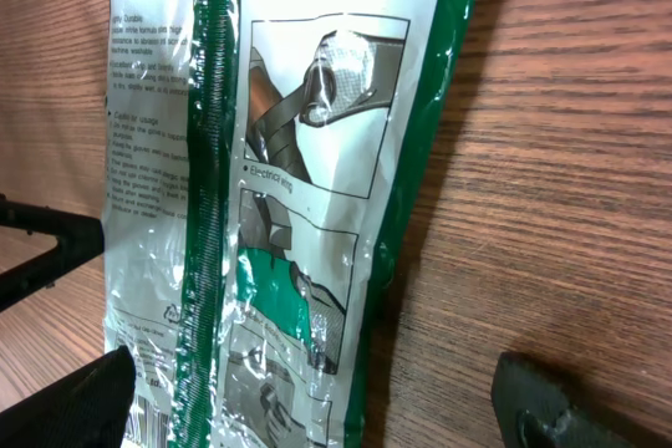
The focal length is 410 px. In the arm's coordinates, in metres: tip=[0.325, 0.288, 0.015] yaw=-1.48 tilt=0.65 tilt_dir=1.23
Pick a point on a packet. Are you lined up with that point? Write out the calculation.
Packet: pixel (293, 224)
Where the gripper would land, going straight down: (334, 355)
Gap right in the picture ≈ -0.012 m
Gap up in the picture ≈ 0.032 m
Picture right, in the arm's axes = (cos(yaw), sin(yaw)) = (cos(-1.48), sin(-1.48)) = (0.091, -0.996)
Picture up, in the arm's axes = (-sin(yaw), cos(yaw)) = (0.996, 0.091)
Move = gap right × picture right + gap up × picture up = -0.012 × (0.091, -0.996) + 0.032 × (0.996, 0.091) = (0.031, 0.015) m
New position = tip + move = (0.325, 0.288) + (0.031, 0.015) = (0.356, 0.303) m
Length of the move = √(0.031² + 0.015²) = 0.034 m
Lined up (within 0.02 m)? 0.034 ≥ 0.02, so no
